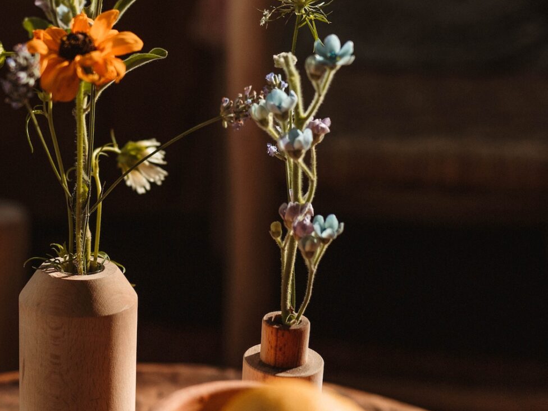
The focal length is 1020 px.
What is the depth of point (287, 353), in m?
0.640
